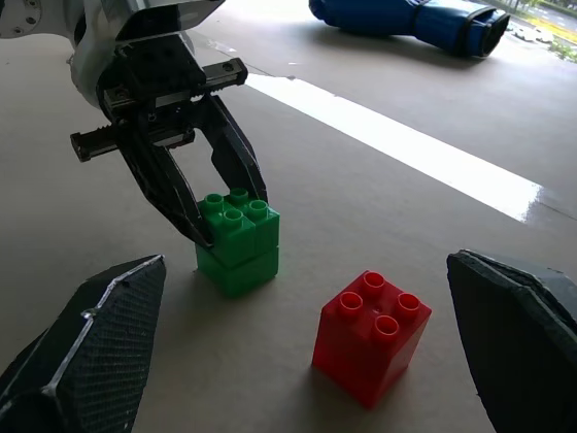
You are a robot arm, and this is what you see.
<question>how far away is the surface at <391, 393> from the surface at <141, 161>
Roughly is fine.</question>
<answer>About 152 millimetres.</answer>
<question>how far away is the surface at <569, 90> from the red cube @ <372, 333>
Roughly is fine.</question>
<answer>About 495 millimetres.</answer>
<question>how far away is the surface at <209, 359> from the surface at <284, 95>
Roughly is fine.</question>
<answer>About 304 millimetres.</answer>
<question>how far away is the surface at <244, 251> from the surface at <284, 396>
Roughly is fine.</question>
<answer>About 66 millimetres.</answer>
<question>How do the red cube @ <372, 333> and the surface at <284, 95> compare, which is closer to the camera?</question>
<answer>The red cube @ <372, 333>.</answer>
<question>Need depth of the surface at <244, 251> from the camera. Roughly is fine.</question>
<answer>About 191 millimetres.</answer>
